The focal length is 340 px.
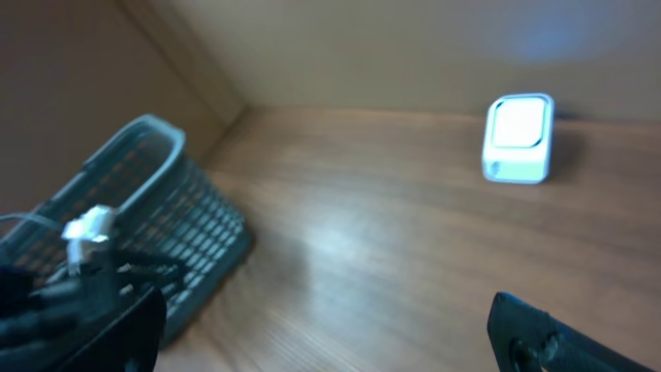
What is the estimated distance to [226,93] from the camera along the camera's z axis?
3.584ft

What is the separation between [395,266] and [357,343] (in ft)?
0.448

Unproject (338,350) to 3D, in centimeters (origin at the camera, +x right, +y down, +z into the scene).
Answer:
(1.7, 25.9, 52.1)

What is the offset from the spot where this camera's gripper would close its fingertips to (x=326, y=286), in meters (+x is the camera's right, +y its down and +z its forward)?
(-0.001, 0.147, 0.503)

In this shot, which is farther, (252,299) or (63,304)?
(252,299)

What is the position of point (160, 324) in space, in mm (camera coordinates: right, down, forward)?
(-46, 39, 91)

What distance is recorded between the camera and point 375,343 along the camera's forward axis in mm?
504

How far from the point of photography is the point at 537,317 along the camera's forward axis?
0.246 feet

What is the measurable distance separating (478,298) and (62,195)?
782 mm

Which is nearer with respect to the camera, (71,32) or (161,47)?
(71,32)

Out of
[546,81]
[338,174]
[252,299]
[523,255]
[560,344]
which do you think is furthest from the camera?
[338,174]

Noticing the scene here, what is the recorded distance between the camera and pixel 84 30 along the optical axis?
2.622 feet

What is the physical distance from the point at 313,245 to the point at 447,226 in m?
0.257

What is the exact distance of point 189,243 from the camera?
0.624 metres

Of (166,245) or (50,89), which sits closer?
(166,245)

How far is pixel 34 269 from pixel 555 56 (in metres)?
0.999

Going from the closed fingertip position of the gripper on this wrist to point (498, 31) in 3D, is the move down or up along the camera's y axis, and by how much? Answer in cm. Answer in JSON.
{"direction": "up", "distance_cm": 27.9}

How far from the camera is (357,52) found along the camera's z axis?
714 millimetres

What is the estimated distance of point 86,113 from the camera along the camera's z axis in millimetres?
830

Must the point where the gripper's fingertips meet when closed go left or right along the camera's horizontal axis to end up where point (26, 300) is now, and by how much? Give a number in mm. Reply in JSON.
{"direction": "left", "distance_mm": 287}

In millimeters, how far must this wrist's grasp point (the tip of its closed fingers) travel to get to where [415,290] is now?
471

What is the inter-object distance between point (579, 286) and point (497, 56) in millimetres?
377

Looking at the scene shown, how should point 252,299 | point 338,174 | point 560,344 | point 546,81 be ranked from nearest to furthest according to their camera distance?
1. point 560,344
2. point 546,81
3. point 252,299
4. point 338,174

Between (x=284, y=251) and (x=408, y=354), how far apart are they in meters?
0.314

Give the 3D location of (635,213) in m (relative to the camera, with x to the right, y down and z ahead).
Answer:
(0.424, 0.039, 0.456)

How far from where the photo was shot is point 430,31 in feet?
1.928

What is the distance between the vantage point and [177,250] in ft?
2.003
